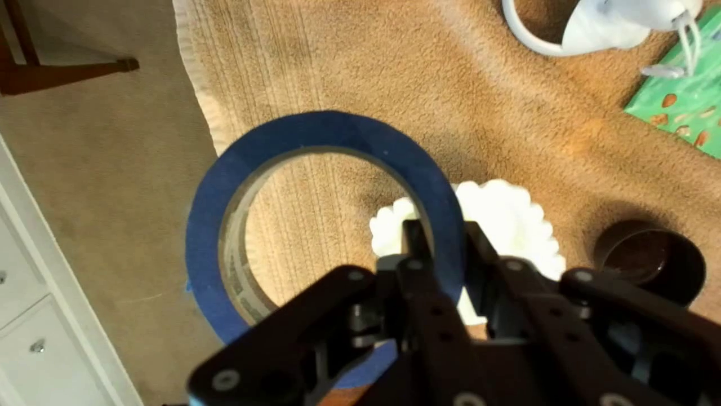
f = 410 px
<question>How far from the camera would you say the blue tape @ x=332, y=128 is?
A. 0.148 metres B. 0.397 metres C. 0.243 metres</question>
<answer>A.</answer>
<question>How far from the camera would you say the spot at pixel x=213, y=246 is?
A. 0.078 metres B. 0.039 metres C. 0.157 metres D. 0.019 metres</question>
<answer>C.</answer>
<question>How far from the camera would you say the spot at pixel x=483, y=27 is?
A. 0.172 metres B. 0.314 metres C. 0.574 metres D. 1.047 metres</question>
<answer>B.</answer>
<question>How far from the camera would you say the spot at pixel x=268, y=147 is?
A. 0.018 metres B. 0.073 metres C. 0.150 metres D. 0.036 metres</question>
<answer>C.</answer>
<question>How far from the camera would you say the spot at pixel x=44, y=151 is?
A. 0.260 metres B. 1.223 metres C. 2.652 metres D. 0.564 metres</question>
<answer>B.</answer>
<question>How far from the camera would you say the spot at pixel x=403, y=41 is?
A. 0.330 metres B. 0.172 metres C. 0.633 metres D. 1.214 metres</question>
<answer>A.</answer>
